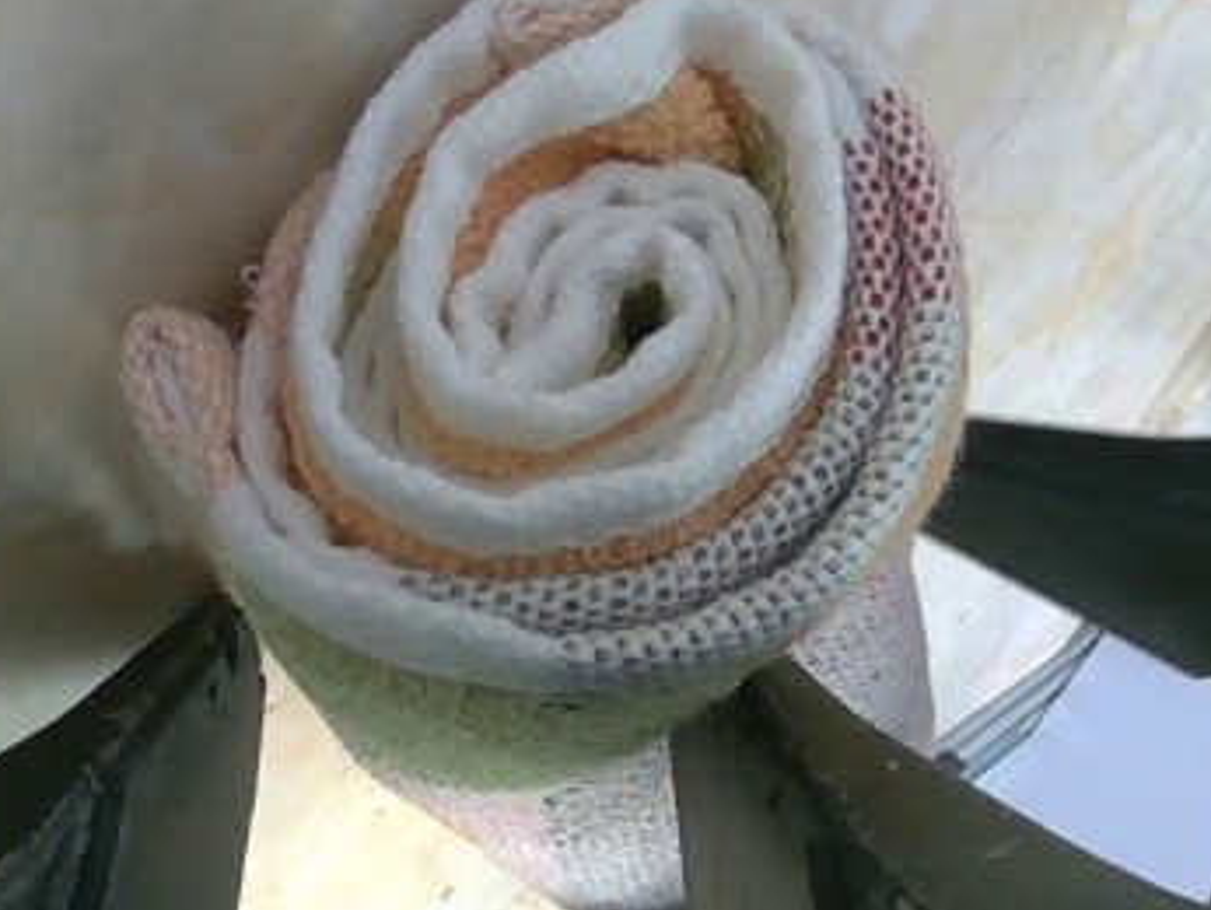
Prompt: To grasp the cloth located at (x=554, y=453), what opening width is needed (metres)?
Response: 0.060 metres

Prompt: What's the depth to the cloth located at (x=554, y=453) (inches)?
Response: 4.1 inches

